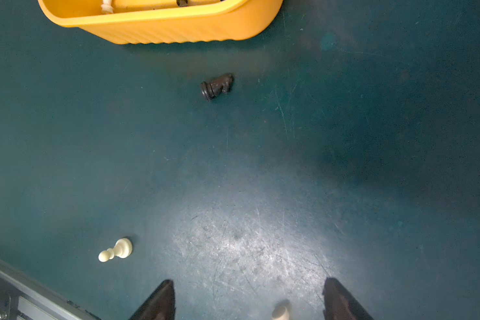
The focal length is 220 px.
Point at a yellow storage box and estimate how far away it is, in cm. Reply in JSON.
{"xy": [149, 18], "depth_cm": 17.3}
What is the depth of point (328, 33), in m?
0.194
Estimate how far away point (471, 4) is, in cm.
16.2
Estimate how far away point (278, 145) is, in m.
0.209
